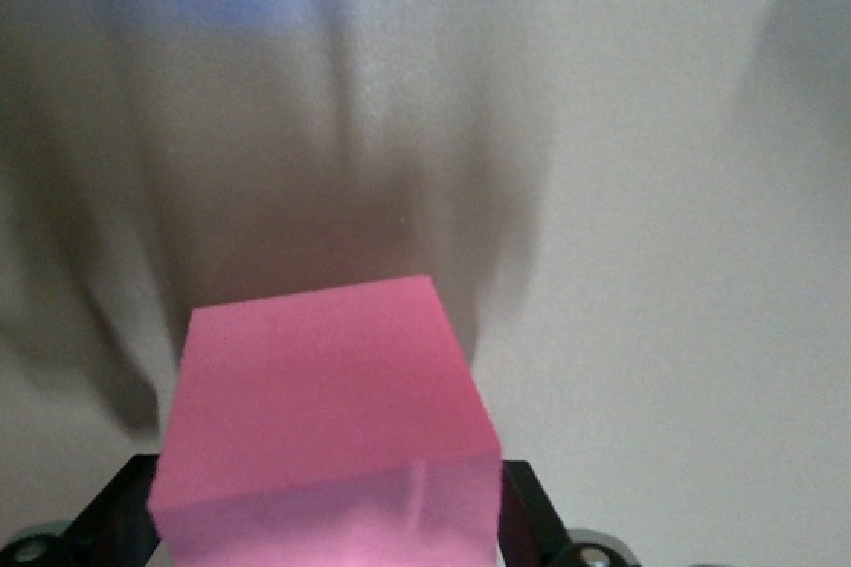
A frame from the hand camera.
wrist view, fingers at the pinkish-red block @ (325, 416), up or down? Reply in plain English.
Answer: Up, toward the pinkish-red block @ (325, 416).
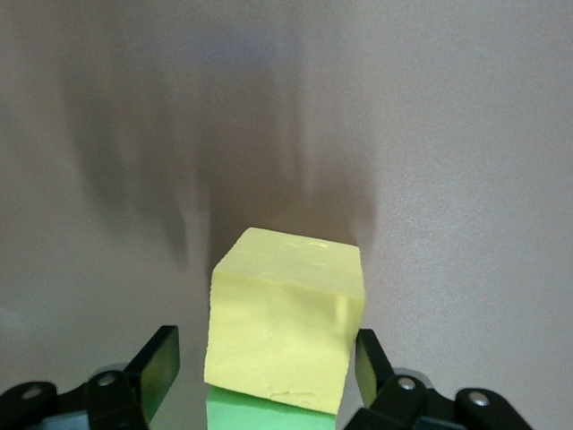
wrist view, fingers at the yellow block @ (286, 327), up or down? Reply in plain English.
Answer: Up, toward the yellow block @ (286, 327).
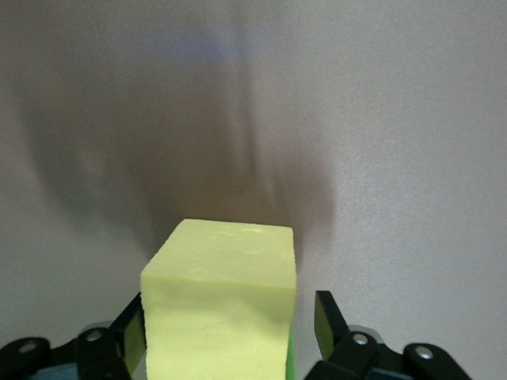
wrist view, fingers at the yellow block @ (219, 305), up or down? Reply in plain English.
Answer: Up, toward the yellow block @ (219, 305).
